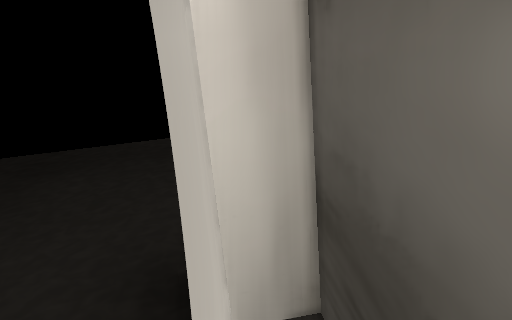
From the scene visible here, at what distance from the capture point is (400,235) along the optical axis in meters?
0.345

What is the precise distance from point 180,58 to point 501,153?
0.732ft

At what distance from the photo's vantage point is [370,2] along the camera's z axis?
343 millimetres

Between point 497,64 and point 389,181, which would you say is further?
point 389,181

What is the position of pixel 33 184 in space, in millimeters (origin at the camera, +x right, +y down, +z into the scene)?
(-892, 98, 1541)

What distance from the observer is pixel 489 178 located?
0.224 meters

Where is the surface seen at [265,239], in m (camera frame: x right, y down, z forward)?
(0.016, 0.130, 0.630)

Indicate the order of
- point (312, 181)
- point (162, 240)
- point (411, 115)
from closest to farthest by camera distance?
point (411, 115) < point (312, 181) < point (162, 240)

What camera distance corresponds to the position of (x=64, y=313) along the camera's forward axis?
773 millimetres

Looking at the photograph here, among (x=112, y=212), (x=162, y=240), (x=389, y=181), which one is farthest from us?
(x=112, y=212)

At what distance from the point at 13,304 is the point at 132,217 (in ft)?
1.319

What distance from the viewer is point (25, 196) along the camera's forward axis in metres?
1.421

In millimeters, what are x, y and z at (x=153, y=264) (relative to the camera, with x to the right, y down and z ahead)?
(-244, 248, 914)

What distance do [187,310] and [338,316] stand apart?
313 millimetres

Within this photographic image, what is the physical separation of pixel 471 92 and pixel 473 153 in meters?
0.037

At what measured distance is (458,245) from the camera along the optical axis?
262 mm

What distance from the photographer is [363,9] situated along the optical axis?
359 mm

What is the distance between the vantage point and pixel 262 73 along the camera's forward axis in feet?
1.796

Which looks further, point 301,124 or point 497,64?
point 301,124

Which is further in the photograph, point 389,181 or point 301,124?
point 301,124

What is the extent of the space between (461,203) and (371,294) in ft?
0.721

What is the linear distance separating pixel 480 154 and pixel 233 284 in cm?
50.0

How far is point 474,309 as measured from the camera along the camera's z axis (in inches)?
9.98
